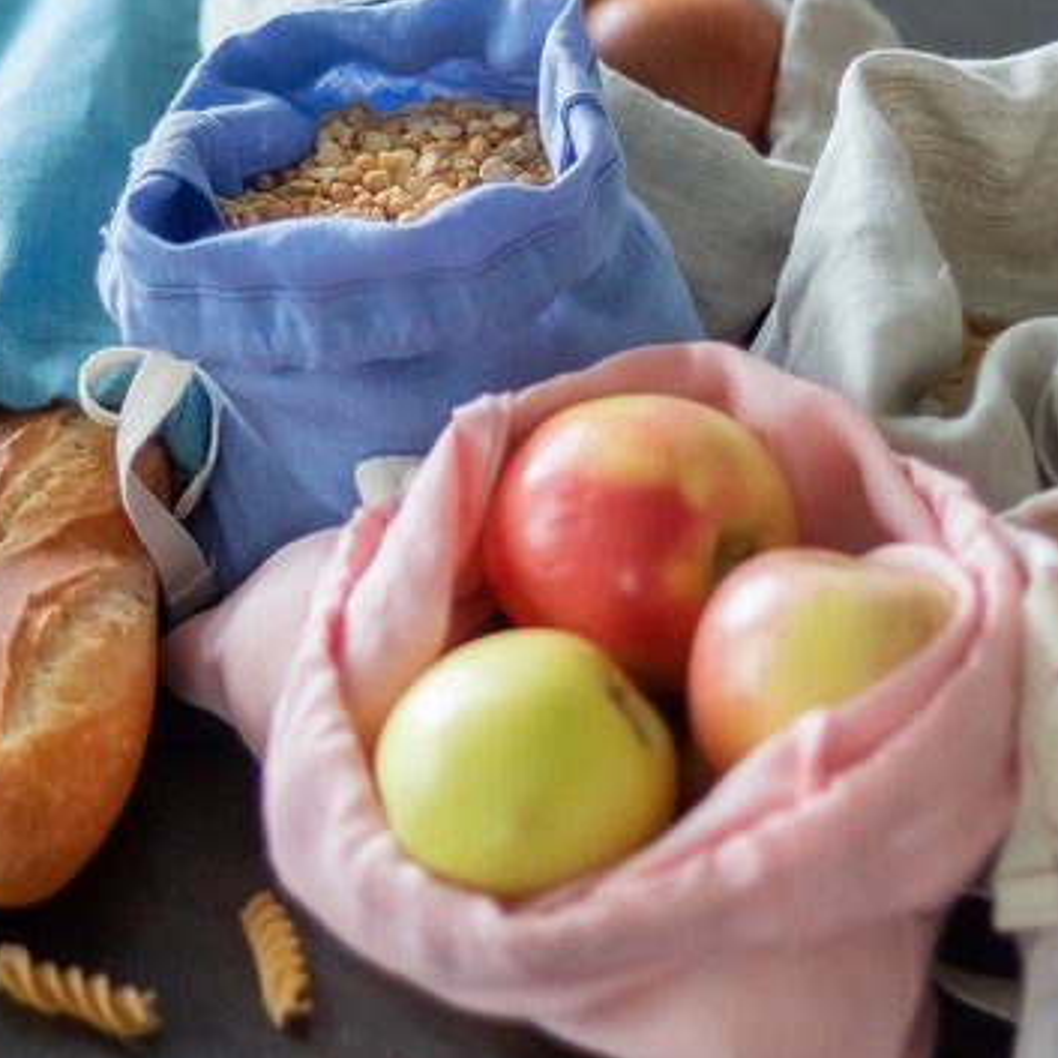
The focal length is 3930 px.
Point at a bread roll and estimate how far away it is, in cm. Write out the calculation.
Location: (28, 651)
Edge pixels: (16, 903), (52, 406)
Size in pixels = sqrt((52 - 16)^2 + (903 - 406)^2) = 498 px
Real size ≈ 13.2 cm
Distance from the camera = focal length * real size / size in pixels = 3930 * 13.2 / 498 = 104.2 cm
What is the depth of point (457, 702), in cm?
92.7
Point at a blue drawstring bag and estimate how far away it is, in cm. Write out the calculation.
Location: (370, 286)
Edge pixels: (196, 508), (597, 70)
Size in pixels = sqrt((597 - 196)^2 + (508 - 70)^2) = 594 px
Real size ≈ 15.4 cm
Distance from the camera = focal length * real size / size in pixels = 3930 * 15.4 / 594 = 101.9 cm
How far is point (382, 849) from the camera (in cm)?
91.5
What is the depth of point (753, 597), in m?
0.933
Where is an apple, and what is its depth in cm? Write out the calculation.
Location: (630, 523)
Edge pixels: (493, 591), (768, 454)
Size in pixels = sqrt((768 - 493)^2 + (591 - 454)^2) = 307 px
Real size ≈ 7.5 cm
Distance from the camera = focal length * real size / size in pixels = 3930 * 7.5 / 307 = 96.0 cm
